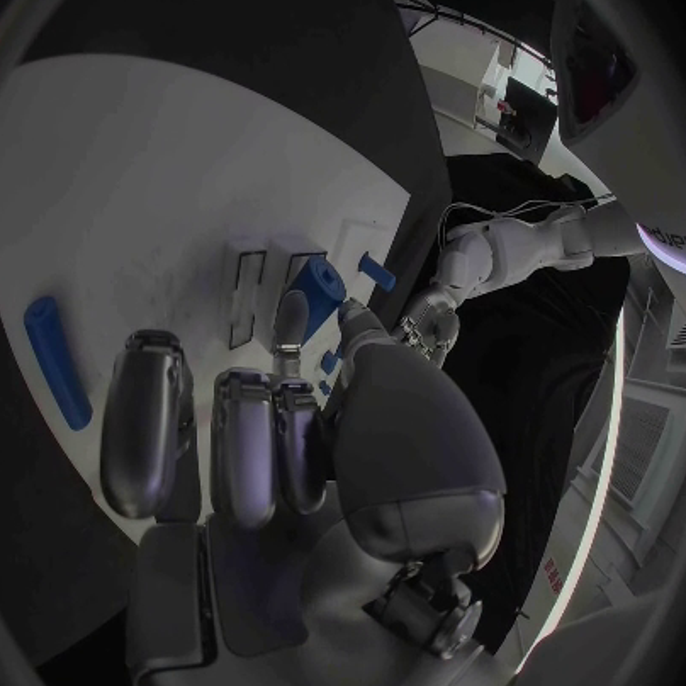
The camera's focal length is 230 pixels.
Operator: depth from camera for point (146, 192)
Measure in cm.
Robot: Somewhere near 6.3 centimetres.
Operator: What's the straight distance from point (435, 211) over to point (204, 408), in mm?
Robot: Roughly 593 millimetres in a straight line.
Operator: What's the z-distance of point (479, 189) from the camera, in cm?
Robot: Depth: 105.6 centimetres.
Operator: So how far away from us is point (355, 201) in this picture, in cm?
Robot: 20.9 centimetres from the camera.
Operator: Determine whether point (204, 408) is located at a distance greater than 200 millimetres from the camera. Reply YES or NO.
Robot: NO.
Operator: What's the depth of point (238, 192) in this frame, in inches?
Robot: Somewhere near 4.1 inches.
